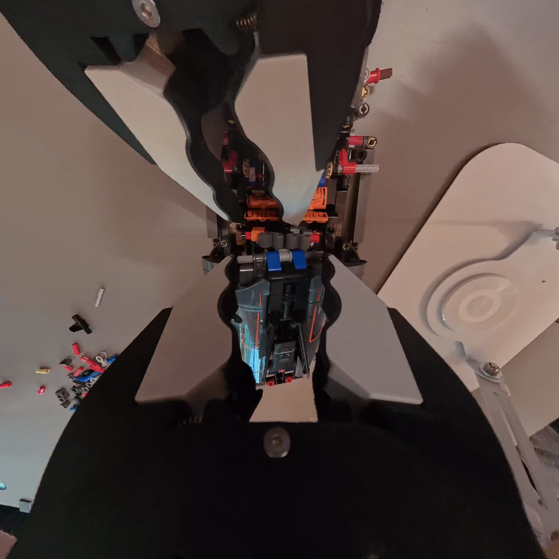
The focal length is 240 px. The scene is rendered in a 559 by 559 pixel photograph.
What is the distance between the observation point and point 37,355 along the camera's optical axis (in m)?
0.271

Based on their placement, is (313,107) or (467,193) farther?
(467,193)

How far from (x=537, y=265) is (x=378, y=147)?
17.1 centimetres

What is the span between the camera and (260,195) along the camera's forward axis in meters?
0.157

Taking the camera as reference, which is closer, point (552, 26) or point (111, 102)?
point (111, 102)

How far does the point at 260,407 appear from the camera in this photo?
0.301 metres

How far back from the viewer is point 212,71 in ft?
0.304

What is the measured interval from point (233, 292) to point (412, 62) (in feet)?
0.595

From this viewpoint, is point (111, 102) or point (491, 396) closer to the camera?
point (111, 102)

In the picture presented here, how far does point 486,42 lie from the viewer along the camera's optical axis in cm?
14.2

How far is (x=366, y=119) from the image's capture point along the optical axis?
162mm

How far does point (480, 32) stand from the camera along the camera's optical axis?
0.140m

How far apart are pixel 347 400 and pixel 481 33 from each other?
0.221 meters

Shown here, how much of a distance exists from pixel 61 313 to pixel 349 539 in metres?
0.311

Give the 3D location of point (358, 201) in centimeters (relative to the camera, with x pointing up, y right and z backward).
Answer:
(5.9, 5.9, -17.5)

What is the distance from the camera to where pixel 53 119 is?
6.60 inches

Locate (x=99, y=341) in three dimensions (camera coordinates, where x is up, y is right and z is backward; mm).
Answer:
(-66, -196, -259)
